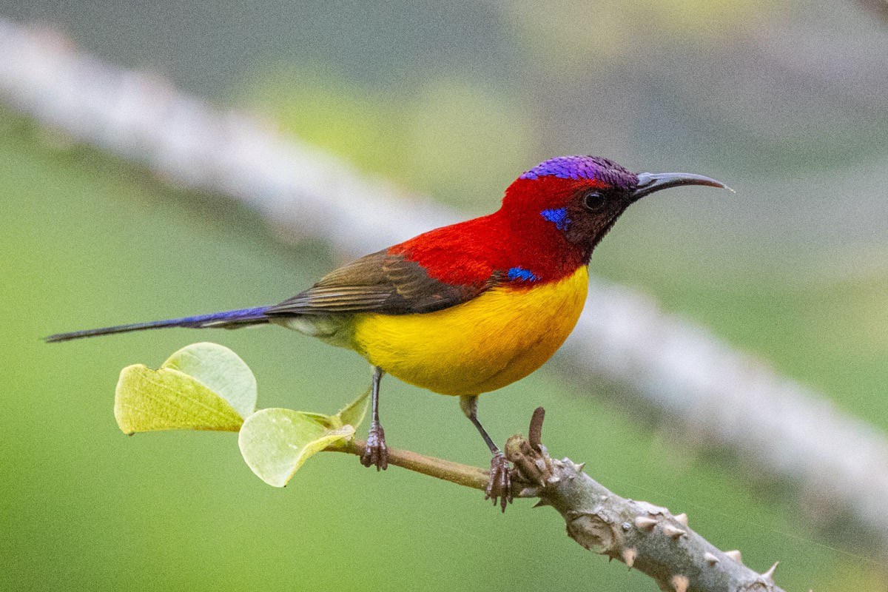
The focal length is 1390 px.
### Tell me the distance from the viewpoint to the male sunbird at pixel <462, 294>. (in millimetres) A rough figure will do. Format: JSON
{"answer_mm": 275}

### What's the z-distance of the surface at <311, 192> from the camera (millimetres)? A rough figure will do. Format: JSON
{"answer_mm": 403}

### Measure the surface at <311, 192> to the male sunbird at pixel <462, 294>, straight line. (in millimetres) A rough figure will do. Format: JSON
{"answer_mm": 138}

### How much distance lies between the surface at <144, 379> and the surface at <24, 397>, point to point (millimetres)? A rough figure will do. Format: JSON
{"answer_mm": 215}

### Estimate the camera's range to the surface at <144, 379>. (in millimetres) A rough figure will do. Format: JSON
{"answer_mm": 213}

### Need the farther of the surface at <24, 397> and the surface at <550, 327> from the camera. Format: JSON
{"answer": "surface at <24, 397>"}

